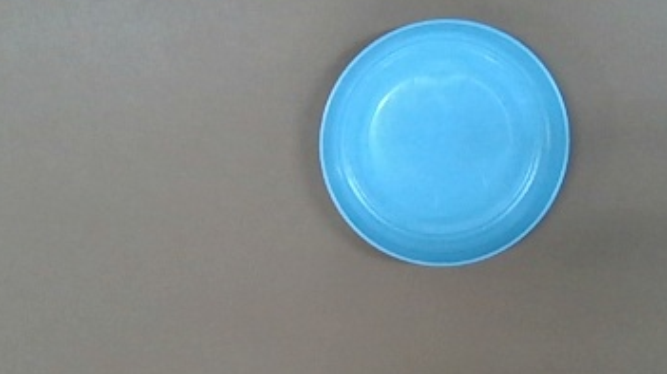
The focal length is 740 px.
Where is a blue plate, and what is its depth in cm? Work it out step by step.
Location: (443, 135)
Opposite edges: (320, 142), (569, 142)
Span in pixels = 569 - 320 = 249 px
Physical span ~ 20.0 cm
Depth = focal length * physical span / span in pixels = 740 * 20.0 / 249 = 59.4 cm
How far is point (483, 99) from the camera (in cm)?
60.6
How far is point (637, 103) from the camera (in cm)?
60.7
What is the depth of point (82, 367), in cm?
66.2
